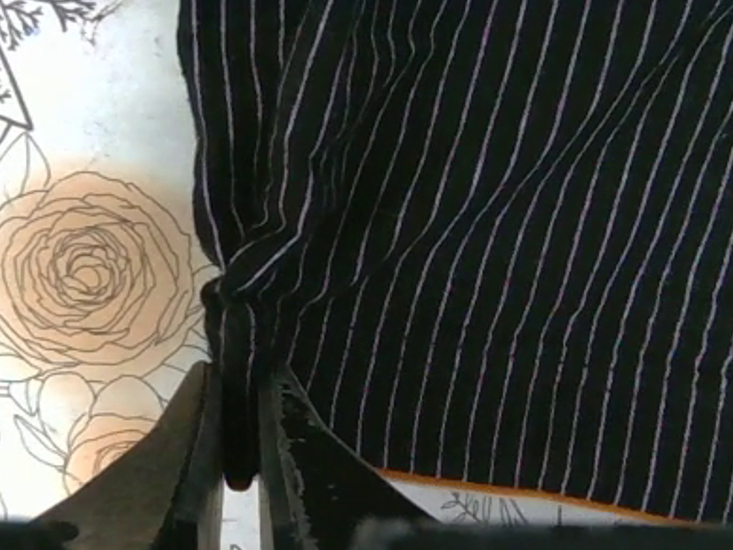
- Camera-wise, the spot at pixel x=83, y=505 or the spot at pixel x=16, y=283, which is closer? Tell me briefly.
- The spot at pixel x=83, y=505 is closer.
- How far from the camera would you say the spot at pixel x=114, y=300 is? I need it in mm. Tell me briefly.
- Roughly 146 mm from the viewpoint.
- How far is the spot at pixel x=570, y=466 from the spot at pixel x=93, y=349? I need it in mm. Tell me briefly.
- It comes to 97 mm.
